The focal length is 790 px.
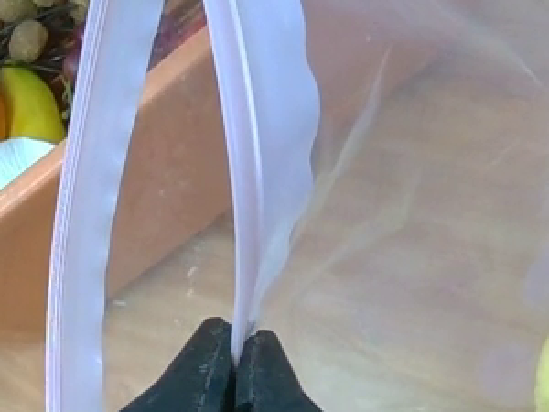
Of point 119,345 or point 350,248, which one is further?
point 119,345

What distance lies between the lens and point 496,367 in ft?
1.160

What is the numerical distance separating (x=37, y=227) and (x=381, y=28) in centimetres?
18.5

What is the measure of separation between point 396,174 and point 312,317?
0.079 metres

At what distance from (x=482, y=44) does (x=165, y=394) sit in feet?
1.025

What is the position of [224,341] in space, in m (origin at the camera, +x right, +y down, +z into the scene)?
(-0.008, 0.023, 0.132)

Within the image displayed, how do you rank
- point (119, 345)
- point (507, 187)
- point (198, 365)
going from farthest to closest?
1. point (119, 345)
2. point (507, 187)
3. point (198, 365)

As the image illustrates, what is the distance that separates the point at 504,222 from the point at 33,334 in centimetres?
23.7

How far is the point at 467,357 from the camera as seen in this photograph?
1.179 feet

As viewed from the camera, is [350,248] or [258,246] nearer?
[258,246]

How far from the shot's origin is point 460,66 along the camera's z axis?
0.379 metres

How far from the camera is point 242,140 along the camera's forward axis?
0.131 meters

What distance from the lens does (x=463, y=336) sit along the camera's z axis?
1.184ft

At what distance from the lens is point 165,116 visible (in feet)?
0.915

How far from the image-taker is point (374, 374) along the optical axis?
1.212ft

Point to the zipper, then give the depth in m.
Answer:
(260,85), 0.129 m

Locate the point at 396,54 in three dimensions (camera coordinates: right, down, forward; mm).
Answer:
(58, -72, 377)

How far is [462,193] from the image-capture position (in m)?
0.370
